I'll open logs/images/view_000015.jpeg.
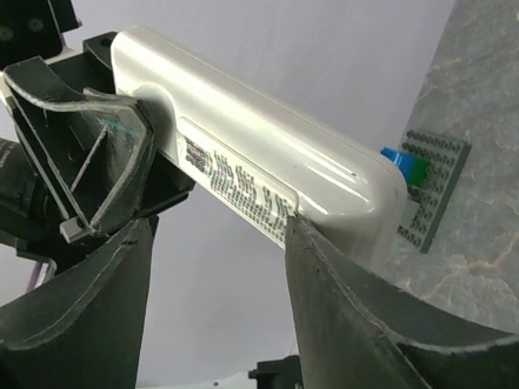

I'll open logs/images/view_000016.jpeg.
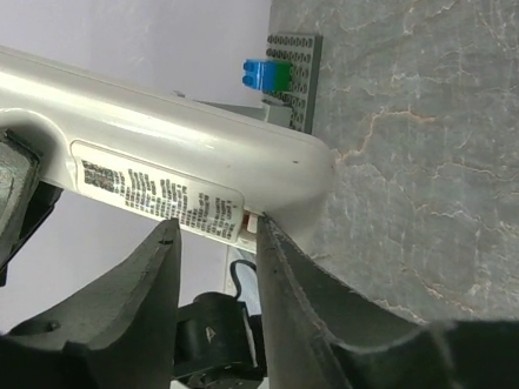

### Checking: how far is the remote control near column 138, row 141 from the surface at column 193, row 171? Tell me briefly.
roughly 1.9 cm

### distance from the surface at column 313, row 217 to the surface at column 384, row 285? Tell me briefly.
Estimated: 29.7 cm.

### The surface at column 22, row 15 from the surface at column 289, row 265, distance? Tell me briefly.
Estimated: 64.5 cm.

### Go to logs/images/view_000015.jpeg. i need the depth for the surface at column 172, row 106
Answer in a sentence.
It's 18.0 cm away.

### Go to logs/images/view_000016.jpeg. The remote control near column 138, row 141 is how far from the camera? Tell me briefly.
Roughly 14.8 cm.

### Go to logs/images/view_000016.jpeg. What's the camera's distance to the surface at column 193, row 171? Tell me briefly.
Somewhere near 14.9 cm.

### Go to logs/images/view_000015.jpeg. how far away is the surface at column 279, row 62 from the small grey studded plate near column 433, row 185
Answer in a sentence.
That's roughly 28.0 cm.

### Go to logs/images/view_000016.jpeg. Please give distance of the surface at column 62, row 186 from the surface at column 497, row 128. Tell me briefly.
Approximately 26.0 cm.

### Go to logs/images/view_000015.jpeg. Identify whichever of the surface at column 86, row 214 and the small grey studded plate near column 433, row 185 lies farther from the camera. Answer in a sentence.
That's the small grey studded plate near column 433, row 185.

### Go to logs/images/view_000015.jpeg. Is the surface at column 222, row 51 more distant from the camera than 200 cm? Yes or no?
no

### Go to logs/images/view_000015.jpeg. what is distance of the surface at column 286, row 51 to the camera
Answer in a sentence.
I'd estimate 72.2 cm.

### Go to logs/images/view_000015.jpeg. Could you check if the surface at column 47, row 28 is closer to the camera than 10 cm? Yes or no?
no

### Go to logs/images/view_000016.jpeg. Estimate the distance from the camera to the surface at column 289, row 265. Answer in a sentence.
It's about 10.5 cm away.

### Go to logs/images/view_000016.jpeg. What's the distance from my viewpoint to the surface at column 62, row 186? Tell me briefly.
Estimated at 16.9 cm.

